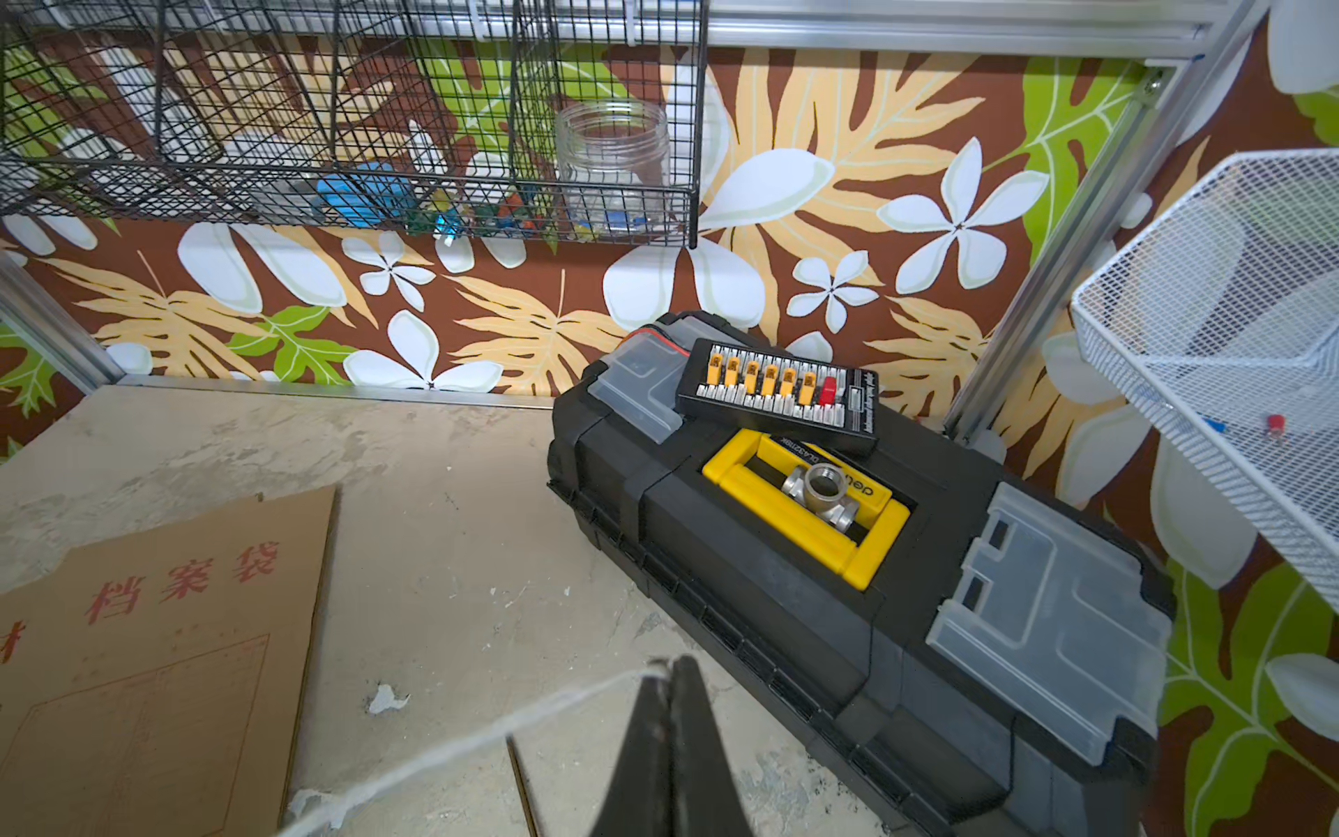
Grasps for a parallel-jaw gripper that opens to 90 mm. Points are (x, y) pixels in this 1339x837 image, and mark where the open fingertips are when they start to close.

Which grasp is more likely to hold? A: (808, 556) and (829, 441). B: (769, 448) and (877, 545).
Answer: B

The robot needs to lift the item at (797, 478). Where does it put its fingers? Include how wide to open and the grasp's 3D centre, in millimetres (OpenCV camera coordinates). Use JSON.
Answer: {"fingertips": [[776, 455], [874, 533]], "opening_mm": 77, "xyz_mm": [101, 45, 307]}

